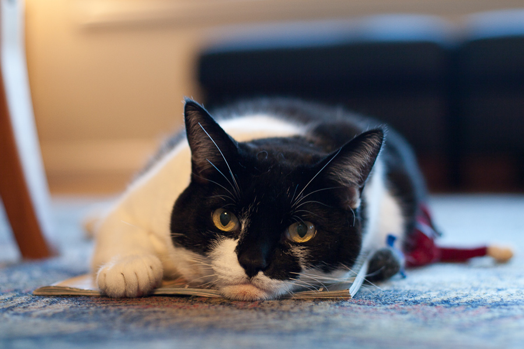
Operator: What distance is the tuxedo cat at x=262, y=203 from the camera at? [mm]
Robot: 402
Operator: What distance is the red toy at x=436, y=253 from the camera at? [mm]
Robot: 532
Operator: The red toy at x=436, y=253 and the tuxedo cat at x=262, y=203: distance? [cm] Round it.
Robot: 19
